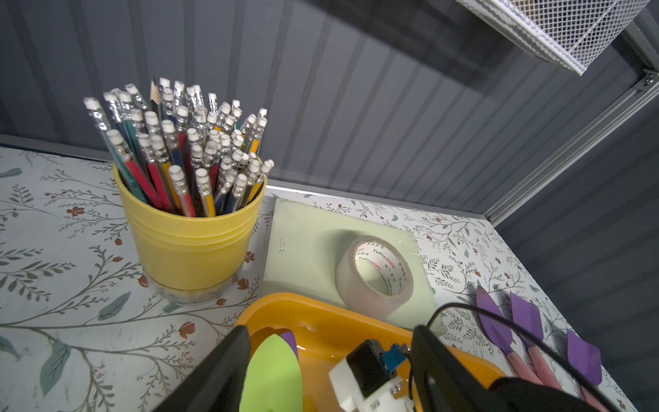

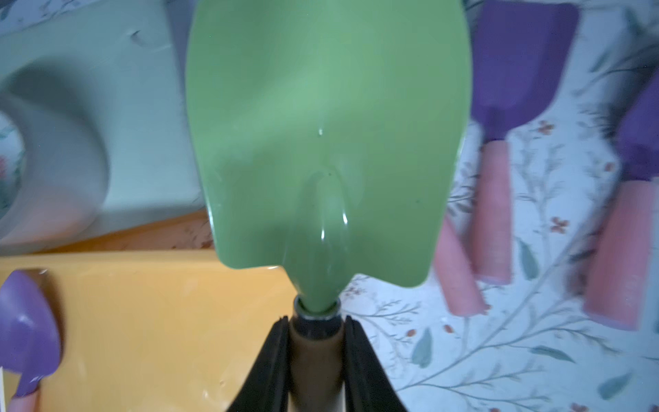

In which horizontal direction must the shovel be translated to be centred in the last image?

left

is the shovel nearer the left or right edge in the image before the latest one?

right

